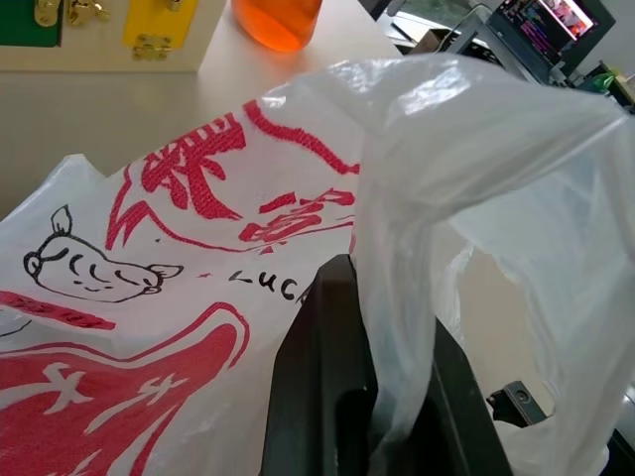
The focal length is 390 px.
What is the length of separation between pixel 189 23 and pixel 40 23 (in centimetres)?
9.7

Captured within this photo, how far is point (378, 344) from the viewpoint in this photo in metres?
0.063

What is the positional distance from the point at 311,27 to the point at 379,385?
43.1 cm

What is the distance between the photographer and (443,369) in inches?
2.42

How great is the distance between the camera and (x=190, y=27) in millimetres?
293

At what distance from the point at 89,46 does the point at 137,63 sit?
3.9 cm

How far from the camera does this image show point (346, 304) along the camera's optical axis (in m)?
0.067

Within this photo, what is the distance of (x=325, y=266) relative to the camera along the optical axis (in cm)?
7.6

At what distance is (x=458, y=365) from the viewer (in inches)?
2.47

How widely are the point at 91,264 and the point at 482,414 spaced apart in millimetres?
137

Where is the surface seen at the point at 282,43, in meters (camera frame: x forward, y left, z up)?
(0.411, 0.037, 0.207)

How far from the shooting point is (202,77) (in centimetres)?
34.2

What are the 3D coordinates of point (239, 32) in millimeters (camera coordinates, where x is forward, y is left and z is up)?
(405, 81, 216)

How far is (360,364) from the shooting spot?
0.197 ft

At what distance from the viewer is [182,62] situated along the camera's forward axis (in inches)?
12.63

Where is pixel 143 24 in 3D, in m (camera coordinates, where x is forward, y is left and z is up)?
(0.267, 0.120, 0.149)
